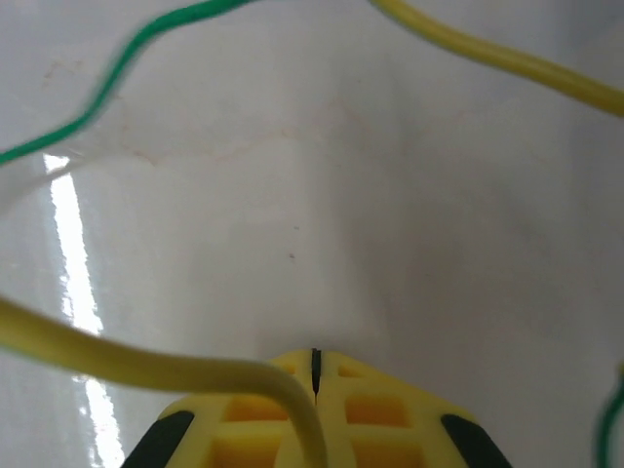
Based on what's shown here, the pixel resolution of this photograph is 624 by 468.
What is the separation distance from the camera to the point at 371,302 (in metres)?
0.108

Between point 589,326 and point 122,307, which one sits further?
point 589,326

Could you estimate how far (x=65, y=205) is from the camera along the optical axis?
0.097m

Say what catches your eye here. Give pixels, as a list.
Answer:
- green cable (107,91)
- yellow cable (146,364)

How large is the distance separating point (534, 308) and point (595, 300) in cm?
2.2

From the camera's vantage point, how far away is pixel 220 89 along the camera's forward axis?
106 mm

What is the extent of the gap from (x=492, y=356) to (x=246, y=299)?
7.5 cm

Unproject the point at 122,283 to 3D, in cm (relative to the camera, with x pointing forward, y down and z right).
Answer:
(9.8, 1.3, -4.8)

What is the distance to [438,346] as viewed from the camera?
111 mm

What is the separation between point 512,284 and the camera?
116 millimetres

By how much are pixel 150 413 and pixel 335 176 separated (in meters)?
0.079

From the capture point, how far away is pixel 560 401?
116mm

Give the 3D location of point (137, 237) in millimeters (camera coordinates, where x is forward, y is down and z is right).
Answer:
(99, 1, -45)

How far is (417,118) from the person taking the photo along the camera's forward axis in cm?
11.5

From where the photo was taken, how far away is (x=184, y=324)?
100 mm

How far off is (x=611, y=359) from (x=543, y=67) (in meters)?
0.095
